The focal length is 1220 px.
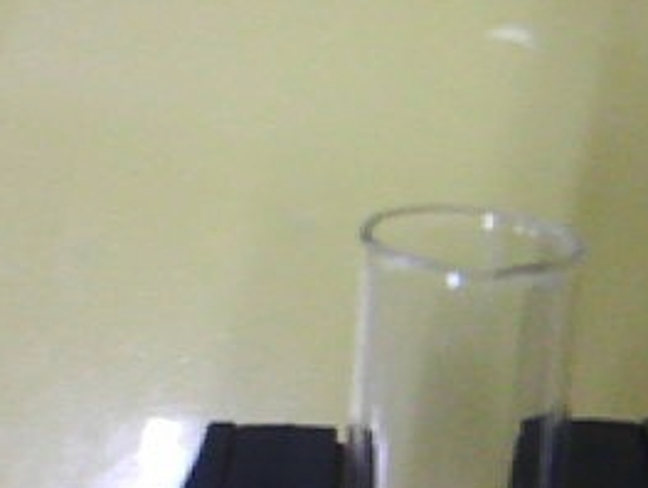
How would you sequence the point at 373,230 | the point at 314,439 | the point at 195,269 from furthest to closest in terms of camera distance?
1. the point at 195,269
2. the point at 373,230
3. the point at 314,439

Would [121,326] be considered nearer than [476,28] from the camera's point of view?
No

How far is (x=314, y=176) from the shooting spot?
0.203 m

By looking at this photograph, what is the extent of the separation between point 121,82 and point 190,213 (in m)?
0.034

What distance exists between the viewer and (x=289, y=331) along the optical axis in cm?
19.9

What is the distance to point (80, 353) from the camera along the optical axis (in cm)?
22.6

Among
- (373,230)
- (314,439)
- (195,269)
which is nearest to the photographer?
(314,439)

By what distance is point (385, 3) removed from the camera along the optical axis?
0.655 feet

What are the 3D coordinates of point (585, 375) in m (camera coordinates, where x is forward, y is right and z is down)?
(0.168, 0.036, 0.018)

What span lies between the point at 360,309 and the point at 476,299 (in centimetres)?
5.3

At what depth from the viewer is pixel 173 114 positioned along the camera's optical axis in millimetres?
225

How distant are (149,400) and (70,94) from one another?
6.6cm

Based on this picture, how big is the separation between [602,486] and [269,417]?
97 millimetres

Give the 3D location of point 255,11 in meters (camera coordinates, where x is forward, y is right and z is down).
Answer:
(0.217, -0.012, -0.041)

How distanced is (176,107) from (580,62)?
80mm

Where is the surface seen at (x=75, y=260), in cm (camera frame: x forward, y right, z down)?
(23.2, -4.6, 0.3)

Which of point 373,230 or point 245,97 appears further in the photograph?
point 245,97

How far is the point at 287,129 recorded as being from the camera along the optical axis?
0.208m

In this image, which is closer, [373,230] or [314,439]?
[314,439]

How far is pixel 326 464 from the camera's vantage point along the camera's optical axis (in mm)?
111

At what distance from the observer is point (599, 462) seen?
0.110m

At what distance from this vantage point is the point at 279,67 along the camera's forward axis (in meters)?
0.211

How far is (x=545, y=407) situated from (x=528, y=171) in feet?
0.230
